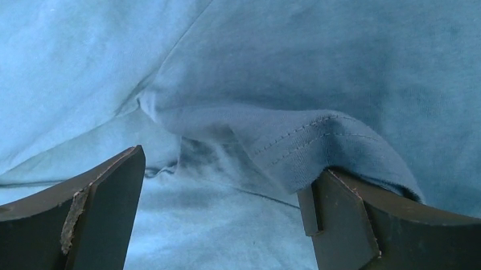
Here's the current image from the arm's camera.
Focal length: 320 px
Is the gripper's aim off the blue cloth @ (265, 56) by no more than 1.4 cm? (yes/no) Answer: No.
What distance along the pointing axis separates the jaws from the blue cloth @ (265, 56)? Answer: 2 in.
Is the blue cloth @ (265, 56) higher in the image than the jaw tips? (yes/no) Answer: Yes.
